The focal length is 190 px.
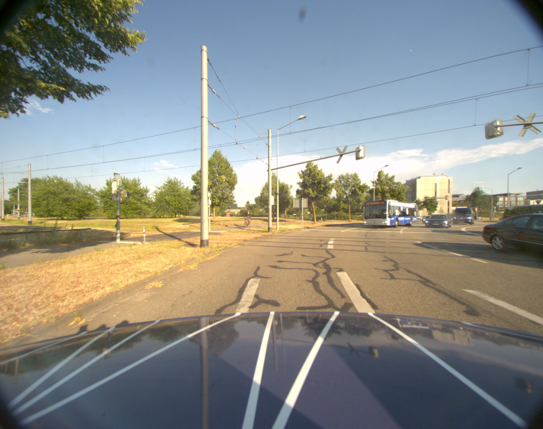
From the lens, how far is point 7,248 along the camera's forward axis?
331 inches

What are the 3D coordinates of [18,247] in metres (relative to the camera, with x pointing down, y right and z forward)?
(1.44, -11.95, 8.98)

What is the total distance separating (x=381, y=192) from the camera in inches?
1542

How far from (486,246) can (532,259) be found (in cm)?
138

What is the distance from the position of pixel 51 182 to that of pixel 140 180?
44.9 ft

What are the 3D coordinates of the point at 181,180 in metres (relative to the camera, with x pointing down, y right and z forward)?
(-9.04, -22.46, 47.29)

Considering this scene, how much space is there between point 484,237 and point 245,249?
1015 cm

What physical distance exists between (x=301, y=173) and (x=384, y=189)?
18.9m

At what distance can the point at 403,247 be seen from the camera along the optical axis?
30.9 ft

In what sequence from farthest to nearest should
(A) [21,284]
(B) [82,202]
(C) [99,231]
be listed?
(B) [82,202], (C) [99,231], (A) [21,284]

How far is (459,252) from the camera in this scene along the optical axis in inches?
305

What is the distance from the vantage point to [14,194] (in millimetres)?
56749

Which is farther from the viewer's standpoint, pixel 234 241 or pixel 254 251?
pixel 234 241

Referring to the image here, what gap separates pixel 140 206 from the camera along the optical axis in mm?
42073

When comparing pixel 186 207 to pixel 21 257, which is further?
pixel 186 207

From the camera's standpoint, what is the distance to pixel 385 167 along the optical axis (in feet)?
110

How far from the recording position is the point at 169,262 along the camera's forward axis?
6271 mm

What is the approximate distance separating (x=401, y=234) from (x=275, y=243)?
10848 mm

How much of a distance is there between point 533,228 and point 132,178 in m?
57.3

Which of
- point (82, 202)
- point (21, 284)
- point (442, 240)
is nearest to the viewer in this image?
point (21, 284)

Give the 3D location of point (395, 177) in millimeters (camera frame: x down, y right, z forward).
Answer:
(-7564, 23544, 36475)

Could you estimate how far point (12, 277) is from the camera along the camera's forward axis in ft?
16.6

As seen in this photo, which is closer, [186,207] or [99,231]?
[99,231]
